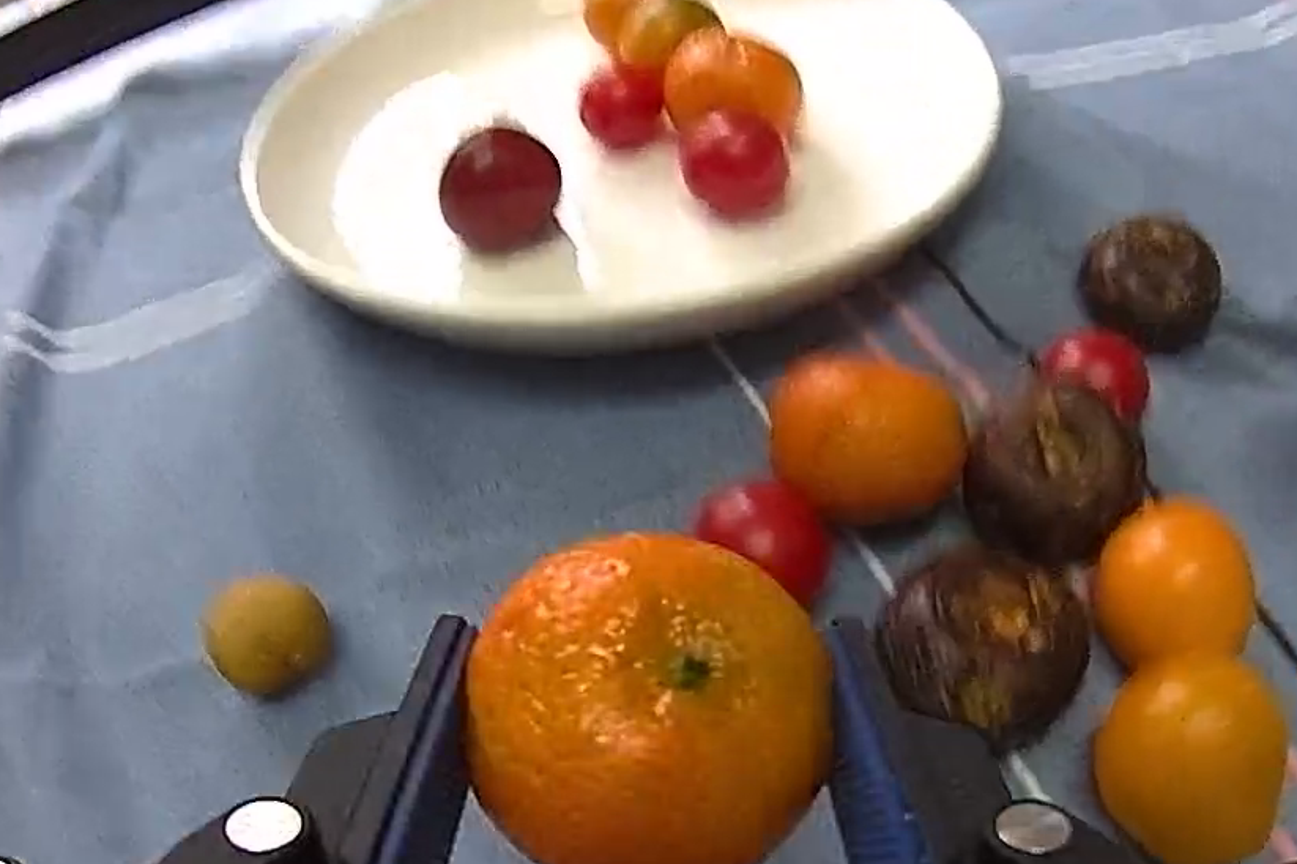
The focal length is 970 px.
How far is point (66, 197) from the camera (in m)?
0.36
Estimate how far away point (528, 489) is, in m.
0.23
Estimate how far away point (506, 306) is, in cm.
23.0
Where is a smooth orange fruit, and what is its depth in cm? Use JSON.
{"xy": [645, 680], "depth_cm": 9.5}
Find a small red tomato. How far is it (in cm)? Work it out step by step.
Position in the image: (758, 516)
Edge pixels: (713, 492), (829, 565)
Span in pixels = √((829 - 713)² + (565 - 492)²) = 137 px
True span ≈ 2.9 cm
Distance = focal length · true span / span in pixels = 970 · 2.9 / 137 = 20.5 cm
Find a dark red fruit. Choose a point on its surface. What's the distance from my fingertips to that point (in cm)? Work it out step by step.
Where the fingertips would meet: pixel (643, 657), depth ≈ 13.1 cm
Dark red fruit: pixel (497, 182), depth ≈ 27.2 cm
Ahead = object depth - fingertip depth = 27.2 - 13.1 = 14.1 cm
Right of the fingertips ≈ -4.2 cm
Down from the fingertips ≈ -9.9 cm
Distance = √(ahead² + right² + down²) = √(14.1² + (-4.2)² + (-9.9)²) = 17.7 cm
